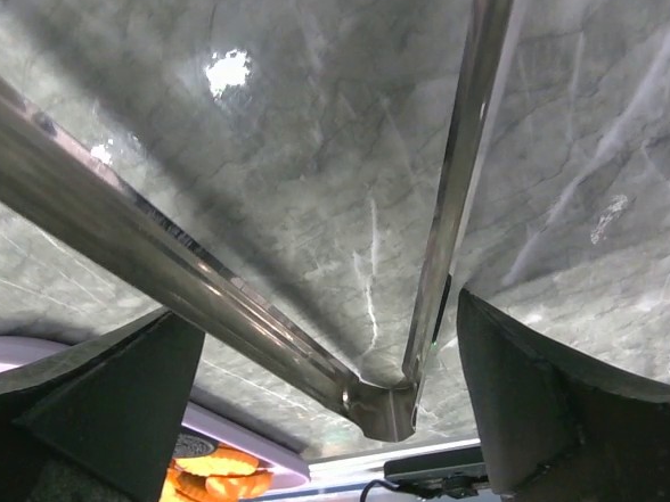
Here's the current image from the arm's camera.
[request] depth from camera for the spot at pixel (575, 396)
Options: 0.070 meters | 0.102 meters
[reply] 0.070 meters
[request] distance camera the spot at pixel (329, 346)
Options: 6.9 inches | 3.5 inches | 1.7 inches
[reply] 6.9 inches
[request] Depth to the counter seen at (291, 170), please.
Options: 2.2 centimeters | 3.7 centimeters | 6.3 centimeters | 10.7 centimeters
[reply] 10.7 centimeters
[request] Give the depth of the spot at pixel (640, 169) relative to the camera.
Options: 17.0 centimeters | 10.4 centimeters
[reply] 10.4 centimeters
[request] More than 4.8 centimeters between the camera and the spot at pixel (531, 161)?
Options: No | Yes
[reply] Yes
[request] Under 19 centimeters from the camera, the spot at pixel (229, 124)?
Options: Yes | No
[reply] Yes
